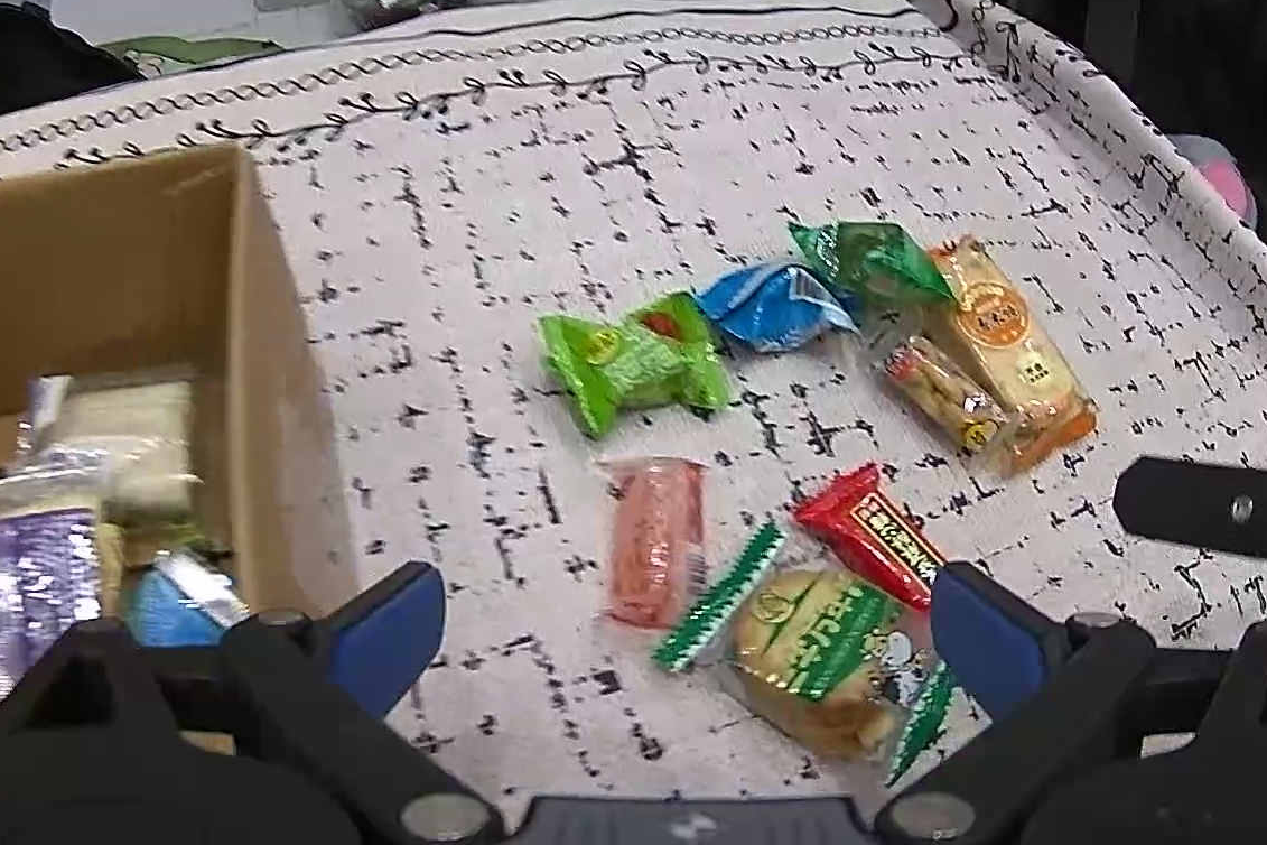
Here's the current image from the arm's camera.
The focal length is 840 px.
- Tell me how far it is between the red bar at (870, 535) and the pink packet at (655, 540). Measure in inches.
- 2.7 inches
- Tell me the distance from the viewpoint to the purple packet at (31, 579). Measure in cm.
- 15.5 centimetres
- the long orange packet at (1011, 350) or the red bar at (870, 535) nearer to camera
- the red bar
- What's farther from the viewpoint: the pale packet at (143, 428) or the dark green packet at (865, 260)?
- the dark green packet
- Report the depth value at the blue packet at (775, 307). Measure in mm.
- 298 millimetres
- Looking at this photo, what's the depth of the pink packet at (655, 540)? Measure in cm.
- 24.1 centimetres
